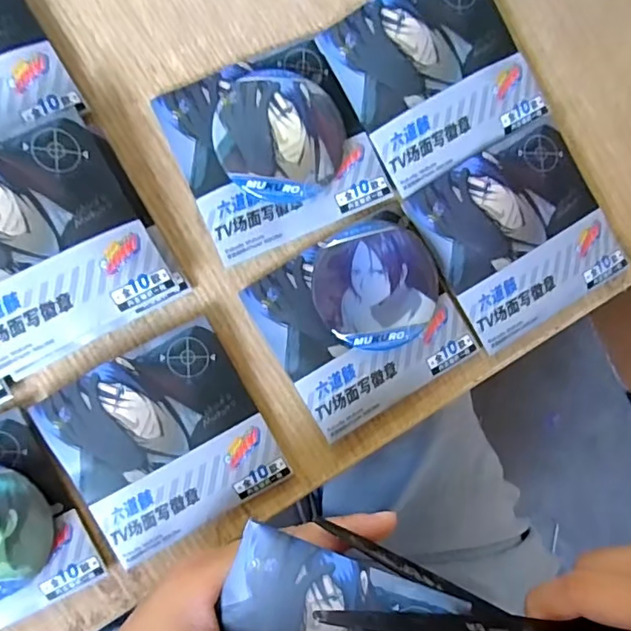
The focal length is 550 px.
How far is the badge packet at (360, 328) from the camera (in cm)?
24.9
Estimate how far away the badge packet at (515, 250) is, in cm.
25.8
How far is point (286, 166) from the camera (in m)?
0.239
